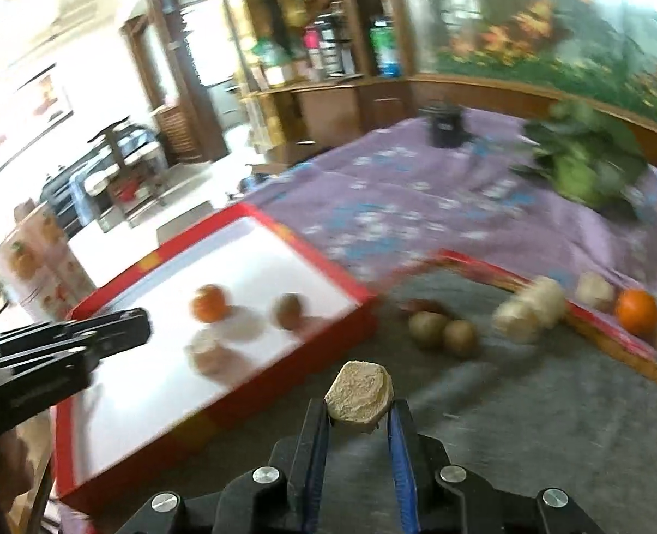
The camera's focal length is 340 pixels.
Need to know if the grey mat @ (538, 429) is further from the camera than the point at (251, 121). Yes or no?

No

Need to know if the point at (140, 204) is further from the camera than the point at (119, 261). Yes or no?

Yes

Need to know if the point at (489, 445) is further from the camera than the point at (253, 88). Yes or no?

No

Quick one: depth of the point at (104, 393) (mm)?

About 231 millimetres

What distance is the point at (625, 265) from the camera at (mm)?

About 202 millimetres

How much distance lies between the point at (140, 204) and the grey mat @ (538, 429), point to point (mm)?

About 3750 millimetres

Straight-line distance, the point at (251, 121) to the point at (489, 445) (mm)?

About 2326 millimetres

